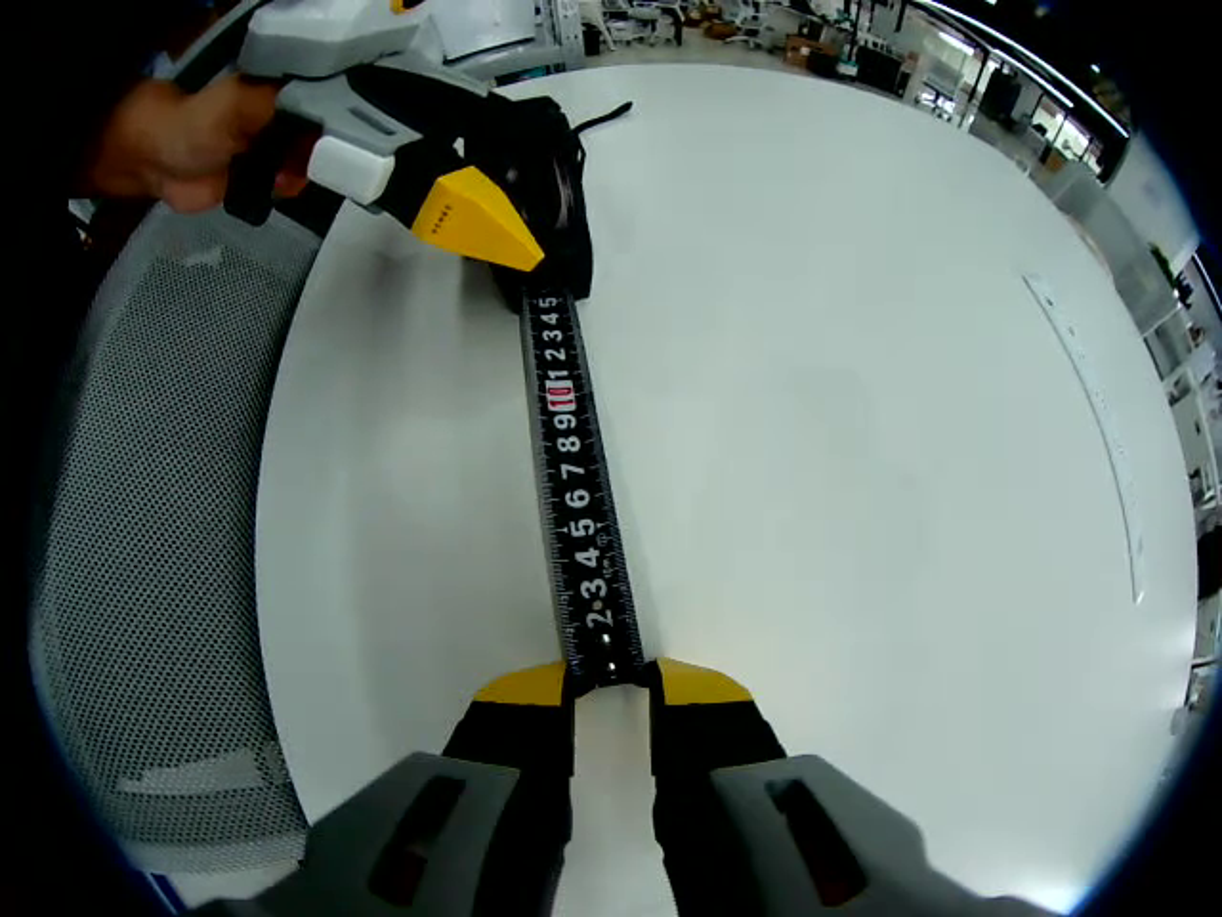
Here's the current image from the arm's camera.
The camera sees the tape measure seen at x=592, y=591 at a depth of 0.120 m.
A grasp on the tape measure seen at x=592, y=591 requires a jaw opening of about 0.023 m.
